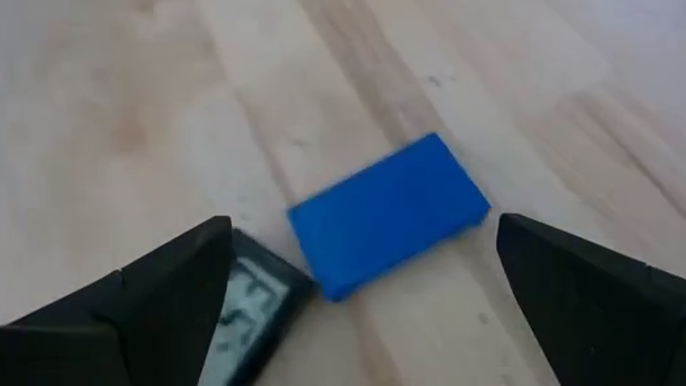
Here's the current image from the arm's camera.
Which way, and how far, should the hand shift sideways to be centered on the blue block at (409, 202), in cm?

Right 1.8 cm

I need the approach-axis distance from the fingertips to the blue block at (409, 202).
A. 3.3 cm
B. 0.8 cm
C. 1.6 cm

A. 3.3 cm

